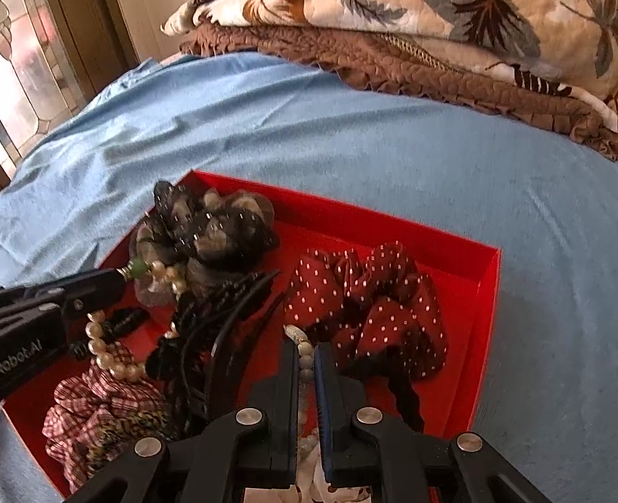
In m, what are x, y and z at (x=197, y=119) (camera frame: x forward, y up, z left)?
(0.383, 0.173, 0.143)

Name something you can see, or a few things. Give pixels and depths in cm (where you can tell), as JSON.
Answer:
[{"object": "red dotted scrunchie", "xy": [370, 309], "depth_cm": 16.0}, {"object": "smaller pearl bracelet", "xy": [304, 357]}, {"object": "red tray", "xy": [486, 320], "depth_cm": 15.1}, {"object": "black hair clip", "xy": [211, 325], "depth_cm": 15.5}, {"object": "green bead", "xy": [139, 267], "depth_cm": 17.8}]

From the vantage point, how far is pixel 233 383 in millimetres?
147

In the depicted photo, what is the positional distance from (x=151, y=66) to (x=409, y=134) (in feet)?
1.903

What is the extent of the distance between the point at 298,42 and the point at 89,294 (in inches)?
19.12

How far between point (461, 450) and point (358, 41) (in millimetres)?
474

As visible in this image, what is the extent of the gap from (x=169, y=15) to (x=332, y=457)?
3.865ft

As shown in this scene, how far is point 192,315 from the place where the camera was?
15.6 cm

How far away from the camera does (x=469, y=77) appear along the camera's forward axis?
1.103ft

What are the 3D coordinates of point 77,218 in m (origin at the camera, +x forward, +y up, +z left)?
(0.279, 0.037, 0.243)

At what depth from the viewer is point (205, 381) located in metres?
0.141

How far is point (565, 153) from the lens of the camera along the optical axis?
0.290 m

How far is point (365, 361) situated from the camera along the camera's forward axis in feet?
0.444

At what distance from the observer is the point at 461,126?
32.9 centimetres

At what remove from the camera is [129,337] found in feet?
0.618

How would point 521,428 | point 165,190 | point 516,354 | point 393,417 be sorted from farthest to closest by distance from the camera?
1. point 165,190
2. point 516,354
3. point 521,428
4. point 393,417

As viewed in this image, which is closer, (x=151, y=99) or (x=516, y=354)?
(x=516, y=354)

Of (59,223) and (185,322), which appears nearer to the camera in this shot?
(185,322)
